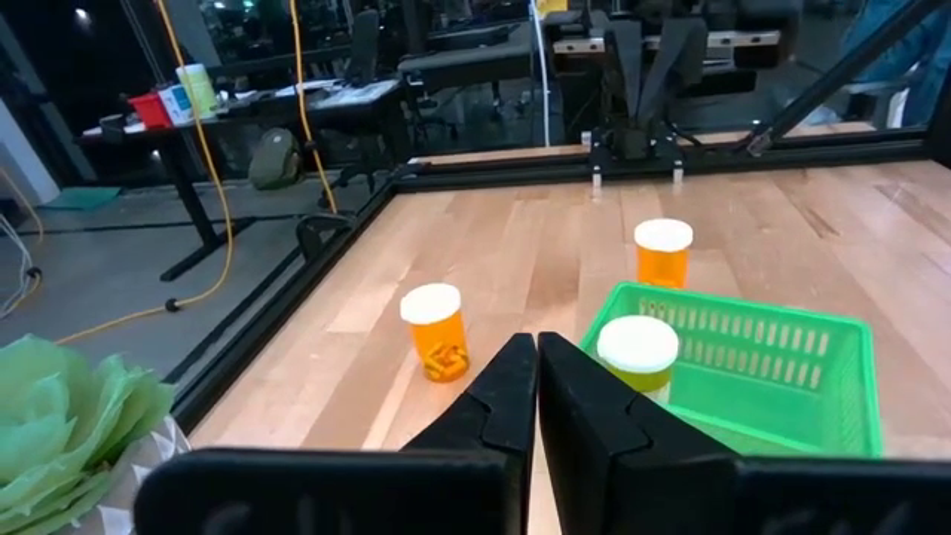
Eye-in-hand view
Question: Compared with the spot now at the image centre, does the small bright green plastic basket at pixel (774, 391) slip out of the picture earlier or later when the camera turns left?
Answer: earlier

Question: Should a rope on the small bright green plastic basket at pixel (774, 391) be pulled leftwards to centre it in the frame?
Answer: yes

